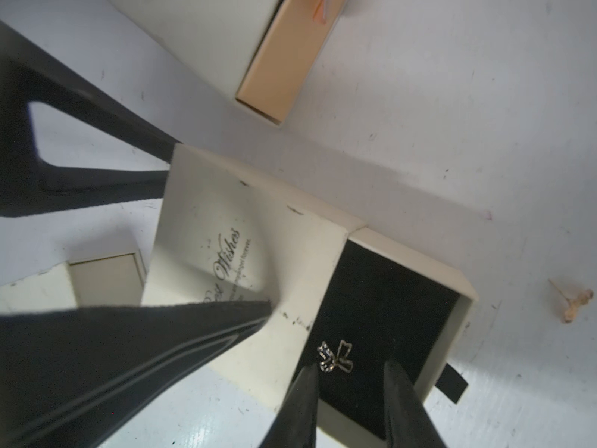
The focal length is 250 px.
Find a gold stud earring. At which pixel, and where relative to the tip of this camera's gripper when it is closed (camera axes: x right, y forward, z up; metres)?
(575,301), offset (0.094, -0.005, 0.024)

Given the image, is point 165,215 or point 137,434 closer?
point 165,215

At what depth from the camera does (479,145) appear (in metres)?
0.10

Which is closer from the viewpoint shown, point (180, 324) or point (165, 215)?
point (180, 324)

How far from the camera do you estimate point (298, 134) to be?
124 mm

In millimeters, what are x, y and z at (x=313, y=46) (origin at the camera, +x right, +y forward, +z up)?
(8, 113, 73)

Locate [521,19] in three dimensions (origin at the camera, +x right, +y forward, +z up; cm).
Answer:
(8.5, 8.7, 7.3)

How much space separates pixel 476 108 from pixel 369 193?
53 millimetres

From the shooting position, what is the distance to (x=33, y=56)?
8.9 centimetres

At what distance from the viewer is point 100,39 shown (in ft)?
0.55

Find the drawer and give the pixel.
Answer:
(459, 310)

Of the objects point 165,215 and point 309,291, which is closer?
point 309,291

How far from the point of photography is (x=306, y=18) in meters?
0.10

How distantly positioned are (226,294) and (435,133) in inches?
4.26

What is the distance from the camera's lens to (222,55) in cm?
9.9

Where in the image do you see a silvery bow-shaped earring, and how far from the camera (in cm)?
[333,360], 12.4 cm

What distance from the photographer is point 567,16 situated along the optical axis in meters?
0.08

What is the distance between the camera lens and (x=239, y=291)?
0.345ft

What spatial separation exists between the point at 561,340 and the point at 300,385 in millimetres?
107

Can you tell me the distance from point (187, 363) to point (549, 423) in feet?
0.48

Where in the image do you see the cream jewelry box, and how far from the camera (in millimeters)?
(237,232), 103 millimeters
